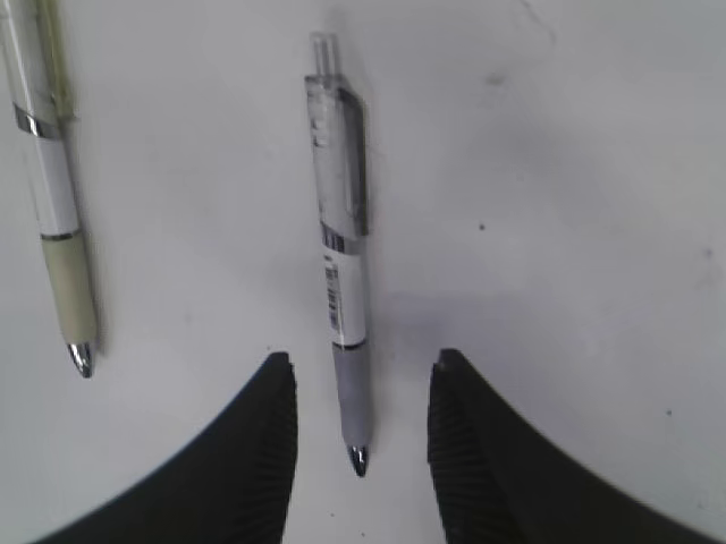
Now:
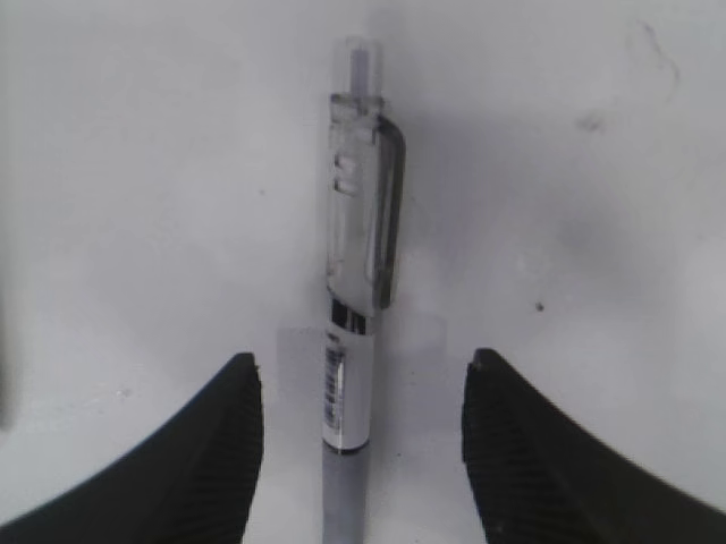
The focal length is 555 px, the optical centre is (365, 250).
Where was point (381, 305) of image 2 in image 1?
[362, 233]
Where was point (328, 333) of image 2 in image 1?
[324, 256]
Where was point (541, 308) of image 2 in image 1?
[482, 228]
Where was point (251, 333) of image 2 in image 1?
[271, 266]
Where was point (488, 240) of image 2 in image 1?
[435, 176]
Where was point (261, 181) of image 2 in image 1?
[265, 149]
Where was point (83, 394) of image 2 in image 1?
[155, 325]
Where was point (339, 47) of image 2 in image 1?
[308, 45]
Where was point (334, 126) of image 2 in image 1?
[309, 101]
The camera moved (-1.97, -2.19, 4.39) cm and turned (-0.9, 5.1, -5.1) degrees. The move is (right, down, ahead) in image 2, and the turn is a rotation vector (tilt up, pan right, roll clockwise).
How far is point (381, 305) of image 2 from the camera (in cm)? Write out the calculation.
Match in image 1: (362, 233)
Lens distortion: small
Without the rotation = (362, 233) rotated by (0.9, -5.1, 5.1) degrees = (314, 222)
Shift in y = 222 - 305 = -83 px
Pixels from centre = 222 - 250 = -28 px
Depth = (focal length × move down - pixels from centre × move ahead) / shift = (555 × (-2.19) - (-28) × 4.39) / (-83) = (-1215.45 - (-122.92)) / (-83) = -1092.53 / (-83) = 13.2 cm
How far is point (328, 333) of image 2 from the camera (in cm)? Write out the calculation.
Match in image 1: (324, 256)
Lens distortion: small
Without the rotation = (324, 256) rotated by (0.9, -5.1, 5.1) degrees = (274, 241)
Shift in y = 241 - 333 = -92 px
Pixels from centre = 241 - 250 = -9 px
Depth = (focal length × move down - pixels from centre × move ahead) / shift = (555 × (-2.19) - (-9) × 4.39) / (-92) = (-1215.45 - (-39.51)) / (-92) = -1175.94 / (-92) = 12.8 cm
